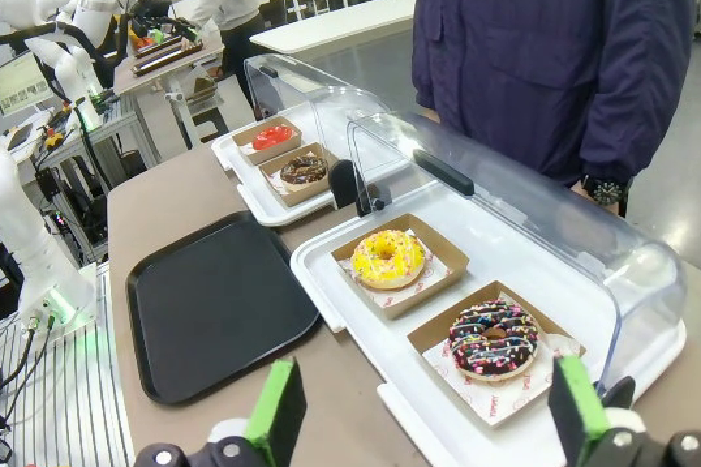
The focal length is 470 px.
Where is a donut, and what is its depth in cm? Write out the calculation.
Location: (493, 337)
Edge pixels: (453, 353), (537, 329)
Span in the image = sqrt((537 - 453)**2 + (353 - 329)**2) = 87 px
Physical span ~ 8.9 cm
Depth = focal length * physical span / span in the image = 470 * 8.9 / 87 = 48.1 cm
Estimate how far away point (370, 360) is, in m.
0.487
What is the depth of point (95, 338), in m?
0.786
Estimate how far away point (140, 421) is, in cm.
46.9
